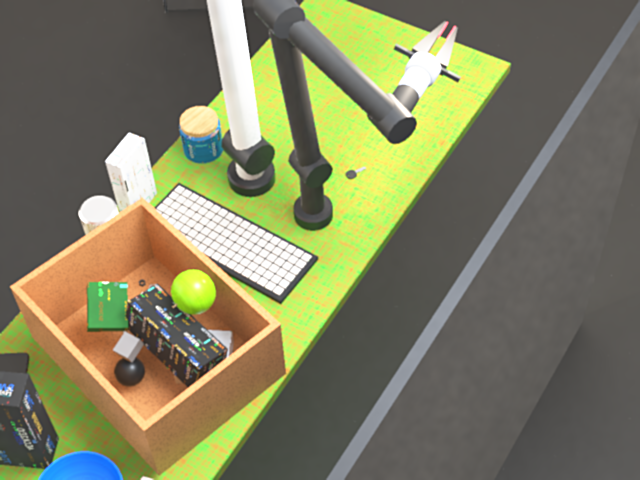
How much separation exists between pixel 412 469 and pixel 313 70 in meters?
1.06

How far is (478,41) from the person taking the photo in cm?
385.2

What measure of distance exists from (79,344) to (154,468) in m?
0.32

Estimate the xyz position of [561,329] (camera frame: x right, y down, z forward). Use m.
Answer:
(0.606, 0.225, 2.815)

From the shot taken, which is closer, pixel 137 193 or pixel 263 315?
pixel 263 315

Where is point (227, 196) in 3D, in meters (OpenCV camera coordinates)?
(-0.194, -0.091, 2.358)

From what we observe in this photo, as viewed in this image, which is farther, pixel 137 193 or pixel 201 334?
pixel 137 193

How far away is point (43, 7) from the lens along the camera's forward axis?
4.03 meters

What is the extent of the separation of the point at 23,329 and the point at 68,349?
0.888 feet

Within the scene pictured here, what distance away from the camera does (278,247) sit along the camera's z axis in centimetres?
225.5

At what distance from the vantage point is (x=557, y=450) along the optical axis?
2.92m

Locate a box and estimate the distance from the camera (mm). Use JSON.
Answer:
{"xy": [131, 172], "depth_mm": 2236}

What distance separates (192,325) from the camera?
79.48 inches

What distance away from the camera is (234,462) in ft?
9.60

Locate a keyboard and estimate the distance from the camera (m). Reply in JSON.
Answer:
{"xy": [237, 243], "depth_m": 2.263}

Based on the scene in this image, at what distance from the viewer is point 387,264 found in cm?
329.4

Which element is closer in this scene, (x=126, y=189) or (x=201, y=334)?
(x=201, y=334)

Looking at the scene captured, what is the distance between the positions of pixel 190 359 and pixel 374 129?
0.75 m

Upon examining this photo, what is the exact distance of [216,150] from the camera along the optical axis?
2.40 metres
